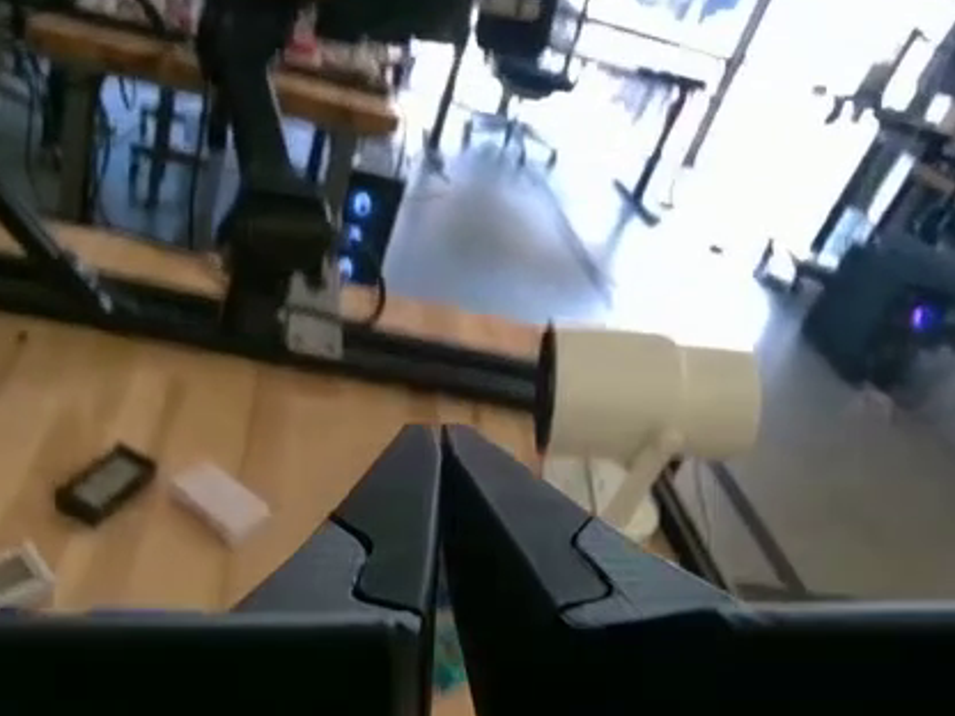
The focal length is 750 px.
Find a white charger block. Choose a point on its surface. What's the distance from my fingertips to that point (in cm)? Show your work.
Where the fingertips would meet: at (456, 469), depth: about 10.9 cm
White charger block: at (214, 494), depth: about 51.5 cm
Ahead = object depth - fingertip depth = 51.5 - 10.9 = 40.6 cm
Right of the fingertips: about -12.6 cm
Down from the fingertips: about 8.7 cm
Straight-line distance = sqrt(ahead^2 + right^2 + down^2) = sqrt(40.6^2 + (-12.6)^2 + 8.7^2) = 43.4 cm
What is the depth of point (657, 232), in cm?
431.0
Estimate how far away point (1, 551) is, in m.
0.451
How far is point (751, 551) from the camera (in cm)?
203.9
